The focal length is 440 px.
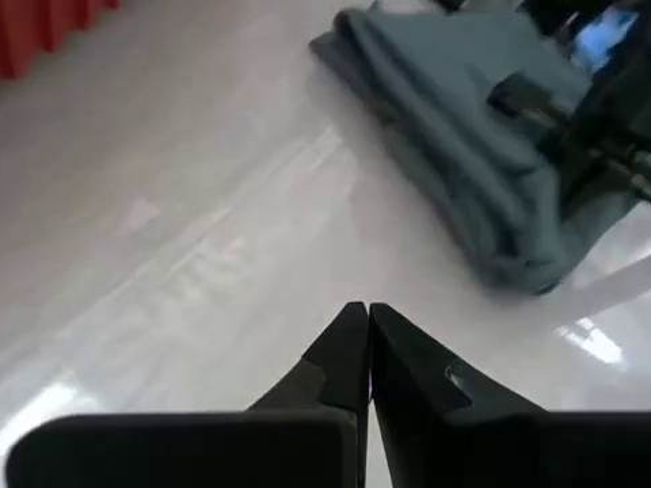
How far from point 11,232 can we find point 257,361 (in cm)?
14.2

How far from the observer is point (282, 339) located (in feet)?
0.825

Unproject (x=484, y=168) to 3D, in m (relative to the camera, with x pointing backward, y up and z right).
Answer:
(-0.341, 0.058, 0.124)

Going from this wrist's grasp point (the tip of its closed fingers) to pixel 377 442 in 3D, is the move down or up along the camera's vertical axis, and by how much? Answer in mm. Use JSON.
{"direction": "down", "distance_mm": 88}

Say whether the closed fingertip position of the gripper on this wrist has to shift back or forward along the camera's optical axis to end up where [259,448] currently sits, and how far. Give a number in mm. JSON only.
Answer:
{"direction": "back", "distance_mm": 74}

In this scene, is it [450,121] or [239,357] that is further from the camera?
[450,121]

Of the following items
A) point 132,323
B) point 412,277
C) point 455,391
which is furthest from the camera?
point 412,277

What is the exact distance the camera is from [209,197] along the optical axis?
0.281 meters

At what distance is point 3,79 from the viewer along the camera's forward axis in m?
0.263

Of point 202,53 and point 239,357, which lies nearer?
point 239,357

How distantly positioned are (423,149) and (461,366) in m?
0.320

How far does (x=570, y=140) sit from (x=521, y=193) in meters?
0.053

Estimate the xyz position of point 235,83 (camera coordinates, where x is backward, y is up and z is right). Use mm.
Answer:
(-342, 125, -70)

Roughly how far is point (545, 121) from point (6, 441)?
0.387m

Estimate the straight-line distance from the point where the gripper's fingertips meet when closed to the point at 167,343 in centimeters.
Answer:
15.1

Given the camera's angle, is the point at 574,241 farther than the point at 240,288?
Yes

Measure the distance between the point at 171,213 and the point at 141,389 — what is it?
0.104 meters

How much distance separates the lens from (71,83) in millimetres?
282

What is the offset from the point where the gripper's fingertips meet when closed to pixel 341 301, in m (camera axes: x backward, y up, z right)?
(-0.171, -0.017, 0.000)

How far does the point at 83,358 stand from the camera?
0.207 meters

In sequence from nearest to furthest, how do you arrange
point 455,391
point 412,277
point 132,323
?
point 455,391 < point 132,323 < point 412,277

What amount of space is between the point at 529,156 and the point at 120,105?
0.300 m

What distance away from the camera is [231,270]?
261 millimetres

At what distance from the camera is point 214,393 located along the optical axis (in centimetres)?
22.1

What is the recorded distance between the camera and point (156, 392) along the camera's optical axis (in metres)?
0.211

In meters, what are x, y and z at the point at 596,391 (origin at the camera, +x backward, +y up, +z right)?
(-0.332, -0.113, 0.208)

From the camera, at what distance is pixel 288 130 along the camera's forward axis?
0.340m
